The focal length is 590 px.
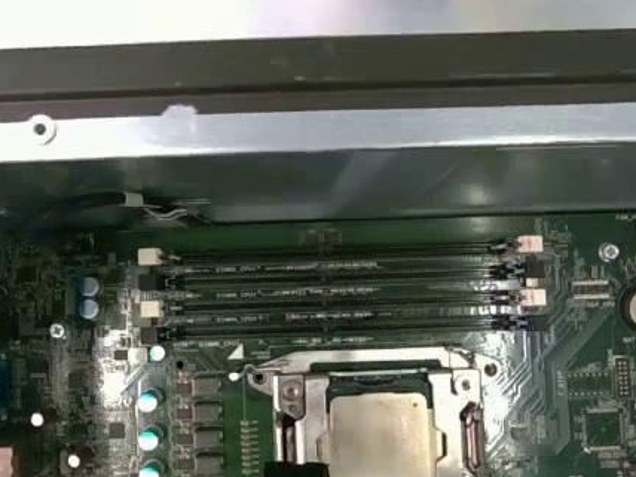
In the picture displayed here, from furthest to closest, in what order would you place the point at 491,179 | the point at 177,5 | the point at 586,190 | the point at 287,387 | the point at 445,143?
the point at 177,5
the point at 287,387
the point at 586,190
the point at 491,179
the point at 445,143

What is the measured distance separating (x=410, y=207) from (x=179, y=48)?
0.480 ft

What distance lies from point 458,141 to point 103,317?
180mm

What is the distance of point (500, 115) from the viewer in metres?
0.100

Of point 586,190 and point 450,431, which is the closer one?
point 586,190

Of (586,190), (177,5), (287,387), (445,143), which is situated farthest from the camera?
(177,5)

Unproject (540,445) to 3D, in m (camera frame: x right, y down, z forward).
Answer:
(0.090, 0.084, 0.246)

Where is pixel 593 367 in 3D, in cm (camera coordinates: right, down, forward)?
(11.2, 5.3, 25.1)

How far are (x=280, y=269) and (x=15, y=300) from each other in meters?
0.110

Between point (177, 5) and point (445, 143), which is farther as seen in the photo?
point (177, 5)

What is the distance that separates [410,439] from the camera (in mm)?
232

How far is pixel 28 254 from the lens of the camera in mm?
233

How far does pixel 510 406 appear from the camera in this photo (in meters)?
0.246

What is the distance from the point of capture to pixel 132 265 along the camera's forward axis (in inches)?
9.31

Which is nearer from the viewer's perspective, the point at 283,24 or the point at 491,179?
the point at 491,179

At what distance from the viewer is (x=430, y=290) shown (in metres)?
0.246

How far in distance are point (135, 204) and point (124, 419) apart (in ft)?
0.303

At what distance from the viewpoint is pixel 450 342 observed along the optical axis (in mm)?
245

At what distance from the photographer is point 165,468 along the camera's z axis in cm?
22.9

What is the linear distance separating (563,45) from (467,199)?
0.387ft

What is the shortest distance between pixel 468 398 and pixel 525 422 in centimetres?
2.7

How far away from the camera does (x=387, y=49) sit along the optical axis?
0.098 metres

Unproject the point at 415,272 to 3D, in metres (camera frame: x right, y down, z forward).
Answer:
(0.039, 0.014, 0.246)
